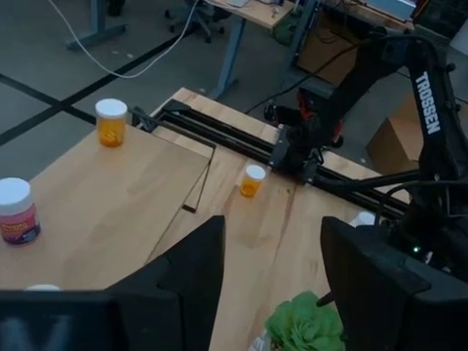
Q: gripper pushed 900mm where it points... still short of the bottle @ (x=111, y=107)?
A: Nope
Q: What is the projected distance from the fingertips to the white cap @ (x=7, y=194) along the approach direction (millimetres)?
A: 196
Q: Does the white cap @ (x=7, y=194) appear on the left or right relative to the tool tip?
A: left
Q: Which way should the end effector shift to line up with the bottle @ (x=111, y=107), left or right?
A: left
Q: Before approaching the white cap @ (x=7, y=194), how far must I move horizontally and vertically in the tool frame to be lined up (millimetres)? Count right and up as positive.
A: -257, -68
